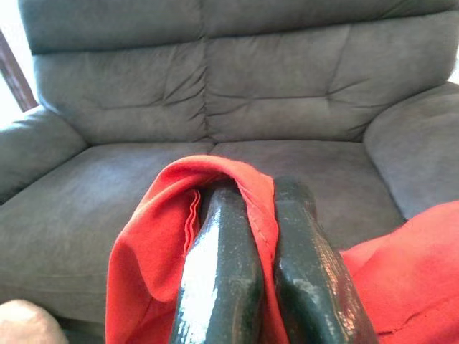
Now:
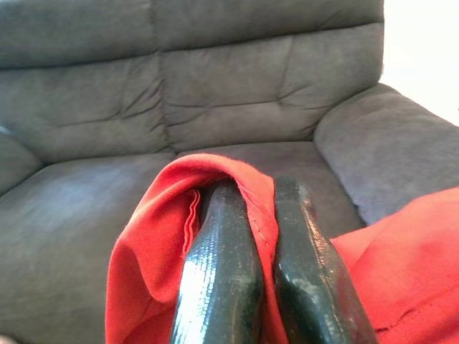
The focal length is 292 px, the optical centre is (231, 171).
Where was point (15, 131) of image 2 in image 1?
[64, 111]
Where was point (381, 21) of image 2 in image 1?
[457, 9]
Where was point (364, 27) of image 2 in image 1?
[438, 16]
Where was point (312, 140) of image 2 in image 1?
[361, 142]
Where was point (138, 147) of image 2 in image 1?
[177, 135]
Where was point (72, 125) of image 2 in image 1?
[115, 109]
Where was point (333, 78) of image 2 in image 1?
[392, 74]
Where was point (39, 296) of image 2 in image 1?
[72, 275]
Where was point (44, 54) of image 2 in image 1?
[94, 37]
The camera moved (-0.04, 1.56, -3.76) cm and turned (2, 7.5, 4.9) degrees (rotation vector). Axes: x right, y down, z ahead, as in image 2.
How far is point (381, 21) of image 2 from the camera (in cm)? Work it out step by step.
Match in image 1: (457, 9)
Lens distortion: small
Without the rotation = (457, 9) rotated by (-2, -7.5, -4.9) degrees = (386, 19)
Disparity in x = 386 − 381 = 5 px, too small to triangulate
Depth by eye ≈ 88.8 cm
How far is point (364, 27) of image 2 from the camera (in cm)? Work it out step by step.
Match in image 1: (438, 16)
Lens distortion: small
Without the rotation = (438, 16) rotated by (-2, -7.5, -4.9) degrees = (370, 26)
Disparity in x = 370 − 364 = 6 px, too small to triangulate
Depth by eye ≈ 88.0 cm
